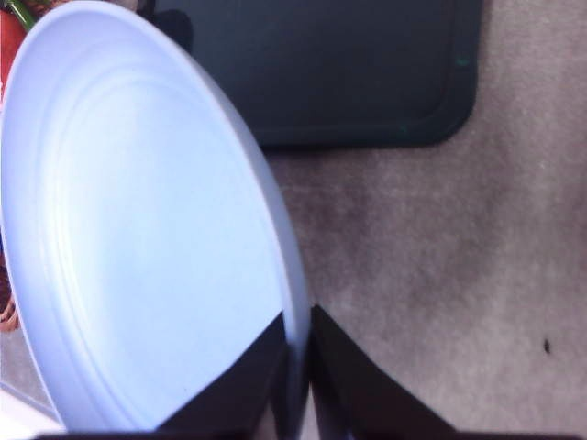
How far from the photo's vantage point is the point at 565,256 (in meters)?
0.173

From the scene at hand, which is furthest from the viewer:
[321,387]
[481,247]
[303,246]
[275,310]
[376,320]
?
[303,246]

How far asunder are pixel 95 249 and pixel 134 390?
2.79 inches

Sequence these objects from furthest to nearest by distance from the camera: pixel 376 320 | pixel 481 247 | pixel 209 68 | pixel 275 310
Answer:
pixel 209 68, pixel 376 320, pixel 481 247, pixel 275 310

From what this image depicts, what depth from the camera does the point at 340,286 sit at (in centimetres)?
22.3

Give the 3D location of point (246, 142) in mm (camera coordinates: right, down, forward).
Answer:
(-13, -18, 96)

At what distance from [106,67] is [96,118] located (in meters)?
0.029

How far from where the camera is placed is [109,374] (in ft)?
0.680

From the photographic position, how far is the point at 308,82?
245mm

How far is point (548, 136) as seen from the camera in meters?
0.182

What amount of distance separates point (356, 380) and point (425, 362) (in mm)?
130

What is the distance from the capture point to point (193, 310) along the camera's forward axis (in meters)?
0.162

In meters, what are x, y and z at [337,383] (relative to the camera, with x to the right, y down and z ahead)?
(0.007, 0.031, 0.079)

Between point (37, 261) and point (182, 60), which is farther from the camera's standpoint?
point (37, 261)

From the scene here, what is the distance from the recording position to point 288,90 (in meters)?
0.252

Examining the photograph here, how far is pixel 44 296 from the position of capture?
8.77 inches

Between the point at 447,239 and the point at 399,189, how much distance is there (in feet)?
0.115

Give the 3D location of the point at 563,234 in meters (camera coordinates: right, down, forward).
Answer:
(0.110, 0.006, 0.175)

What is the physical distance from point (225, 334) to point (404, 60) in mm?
162

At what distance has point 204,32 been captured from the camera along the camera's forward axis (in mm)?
300

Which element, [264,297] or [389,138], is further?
[389,138]

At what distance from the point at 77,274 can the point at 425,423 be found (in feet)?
0.671
